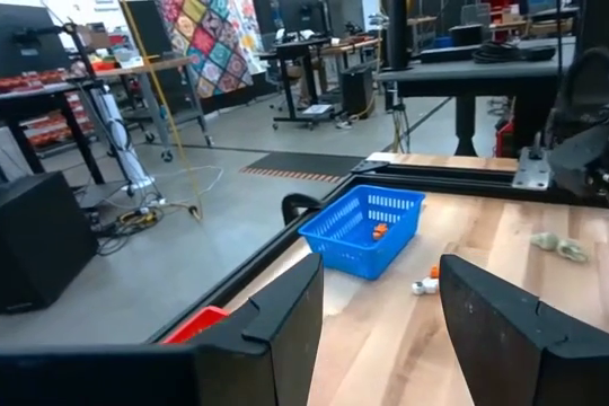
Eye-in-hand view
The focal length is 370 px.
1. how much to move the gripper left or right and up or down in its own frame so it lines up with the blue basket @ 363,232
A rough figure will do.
right 1 centimeter, down 17 centimeters
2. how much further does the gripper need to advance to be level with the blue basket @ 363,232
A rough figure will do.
41 centimeters
